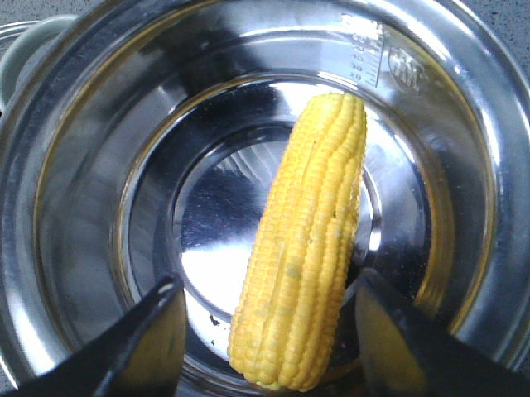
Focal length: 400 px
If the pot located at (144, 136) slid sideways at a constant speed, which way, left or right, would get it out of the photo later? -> right
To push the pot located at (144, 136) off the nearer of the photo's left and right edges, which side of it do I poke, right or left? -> right
